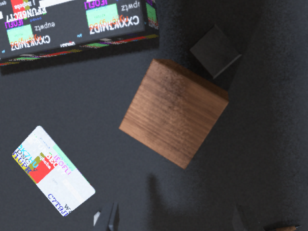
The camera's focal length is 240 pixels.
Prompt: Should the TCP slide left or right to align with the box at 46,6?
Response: left

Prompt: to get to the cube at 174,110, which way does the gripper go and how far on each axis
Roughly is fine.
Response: 1mm to the left, 45mm up and 35mm forward

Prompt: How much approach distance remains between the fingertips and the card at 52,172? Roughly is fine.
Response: 100mm

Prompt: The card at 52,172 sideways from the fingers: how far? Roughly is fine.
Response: 117mm to the left

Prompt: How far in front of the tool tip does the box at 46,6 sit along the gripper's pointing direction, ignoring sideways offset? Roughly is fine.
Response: 81mm

